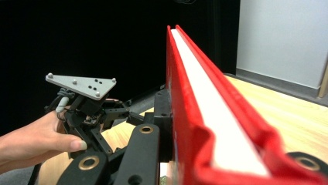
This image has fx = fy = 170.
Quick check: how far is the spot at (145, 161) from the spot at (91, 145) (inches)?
7.8 inches or so.
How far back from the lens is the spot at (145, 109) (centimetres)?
The camera is 171.2 centimetres from the spot at (145, 109).
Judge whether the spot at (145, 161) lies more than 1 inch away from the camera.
Yes
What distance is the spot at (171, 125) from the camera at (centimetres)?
8.9 centimetres or so.
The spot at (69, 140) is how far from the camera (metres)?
Close to 0.223 metres.
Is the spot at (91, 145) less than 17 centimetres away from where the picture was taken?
No
